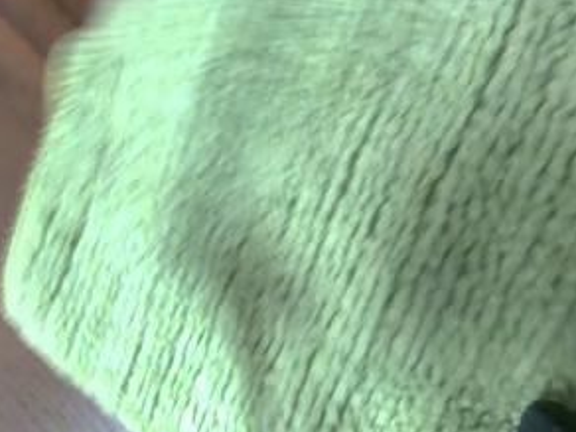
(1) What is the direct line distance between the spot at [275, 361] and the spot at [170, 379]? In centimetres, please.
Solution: Roughly 2.4 cm.
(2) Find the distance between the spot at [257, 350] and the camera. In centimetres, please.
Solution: Roughly 12.4 cm.
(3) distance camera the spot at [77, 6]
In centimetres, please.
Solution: Roughly 18.7 cm.
